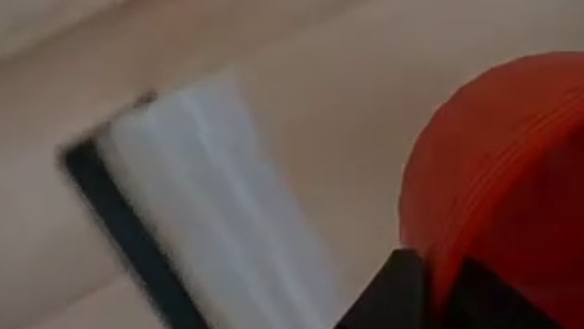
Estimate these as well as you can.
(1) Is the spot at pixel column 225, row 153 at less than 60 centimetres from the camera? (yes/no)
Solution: Yes.
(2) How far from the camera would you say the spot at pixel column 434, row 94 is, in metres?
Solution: It's 0.234 metres away.
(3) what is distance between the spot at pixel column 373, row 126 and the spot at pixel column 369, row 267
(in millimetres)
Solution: 57 millimetres or so.
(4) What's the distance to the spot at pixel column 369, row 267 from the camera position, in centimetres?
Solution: The depth is 24.4 centimetres.
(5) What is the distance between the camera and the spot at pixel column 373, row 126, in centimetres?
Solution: The camera is 23.4 centimetres from the spot at pixel column 373, row 126.
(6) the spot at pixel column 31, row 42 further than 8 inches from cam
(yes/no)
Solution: Yes.
